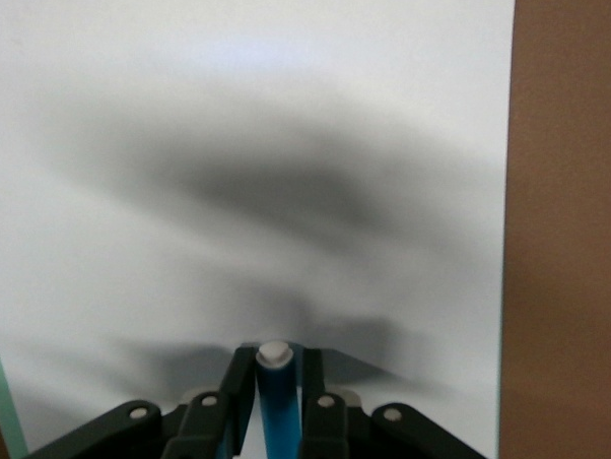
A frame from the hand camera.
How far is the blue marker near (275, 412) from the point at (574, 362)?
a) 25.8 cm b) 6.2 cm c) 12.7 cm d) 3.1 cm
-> c
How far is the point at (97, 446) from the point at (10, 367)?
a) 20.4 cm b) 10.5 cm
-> b
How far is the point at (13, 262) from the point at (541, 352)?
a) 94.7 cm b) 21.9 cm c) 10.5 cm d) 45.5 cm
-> b
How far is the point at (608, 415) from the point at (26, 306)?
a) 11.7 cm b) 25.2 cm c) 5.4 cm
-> b
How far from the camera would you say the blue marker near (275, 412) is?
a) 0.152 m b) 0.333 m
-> a
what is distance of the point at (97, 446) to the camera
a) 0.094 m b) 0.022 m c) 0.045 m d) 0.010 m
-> a
